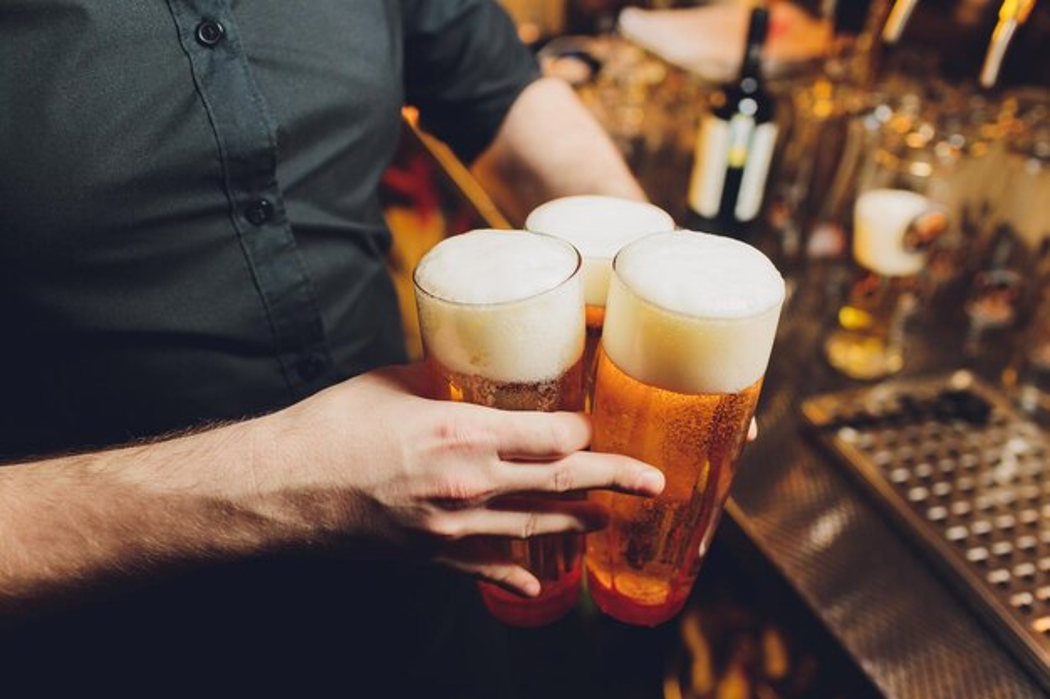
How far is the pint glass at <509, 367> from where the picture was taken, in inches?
Approx. 15.1 inches
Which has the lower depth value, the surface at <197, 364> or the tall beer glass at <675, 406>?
The tall beer glass at <675, 406>
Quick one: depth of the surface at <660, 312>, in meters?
Approx. 0.367 meters
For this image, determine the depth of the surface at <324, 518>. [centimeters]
Approx. 39.2 centimeters
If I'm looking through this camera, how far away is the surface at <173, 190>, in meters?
Approx. 0.478 meters
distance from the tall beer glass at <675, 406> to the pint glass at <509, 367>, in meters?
Approx. 0.070 meters
